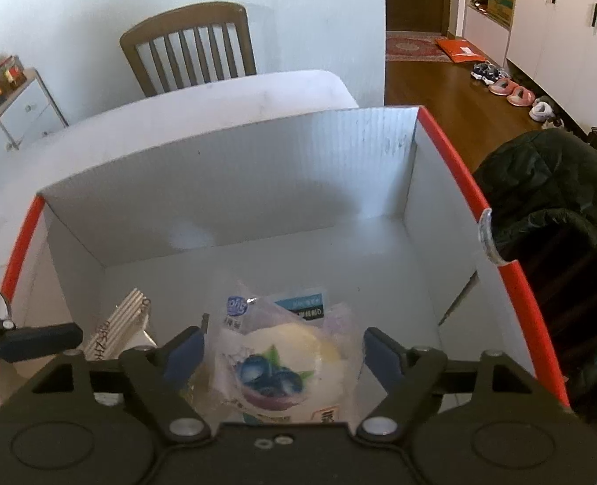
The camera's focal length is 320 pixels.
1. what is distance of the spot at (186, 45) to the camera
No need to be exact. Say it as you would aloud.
Ninety-four centimetres
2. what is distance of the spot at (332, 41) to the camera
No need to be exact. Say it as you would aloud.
One hundred centimetres
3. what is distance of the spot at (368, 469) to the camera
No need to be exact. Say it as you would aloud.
Four centimetres
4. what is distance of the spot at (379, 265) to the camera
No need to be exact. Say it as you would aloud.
Twenty-five centimetres
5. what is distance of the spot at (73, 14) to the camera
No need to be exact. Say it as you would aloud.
Seventy-two centimetres
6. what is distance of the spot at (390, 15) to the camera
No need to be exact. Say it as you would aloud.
Two hundred fourteen centimetres
